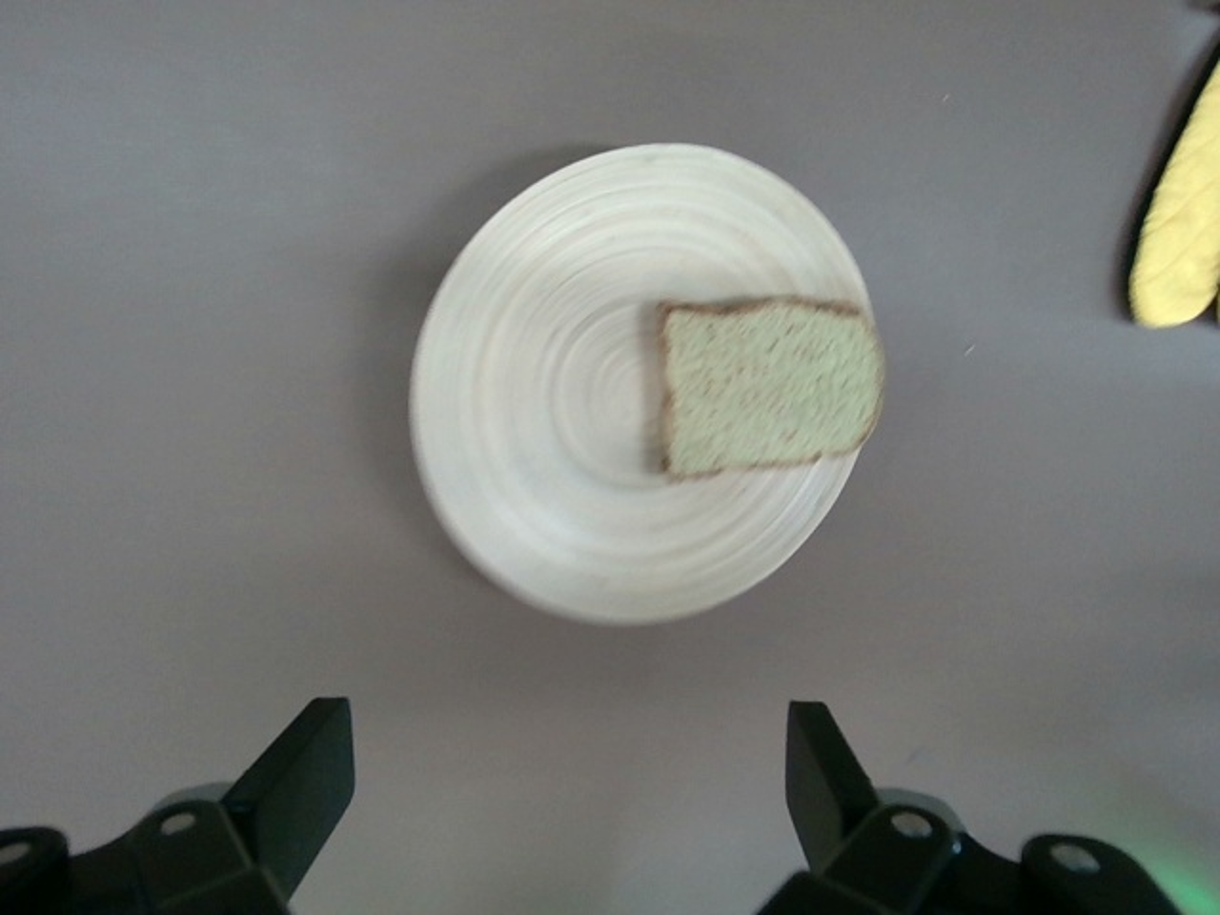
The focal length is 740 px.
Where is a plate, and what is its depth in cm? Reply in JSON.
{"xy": [536, 376], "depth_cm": 46.2}
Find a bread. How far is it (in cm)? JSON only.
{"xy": [772, 380], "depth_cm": 48.0}
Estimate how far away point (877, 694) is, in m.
0.64
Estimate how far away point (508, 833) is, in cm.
57.0
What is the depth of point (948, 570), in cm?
62.5
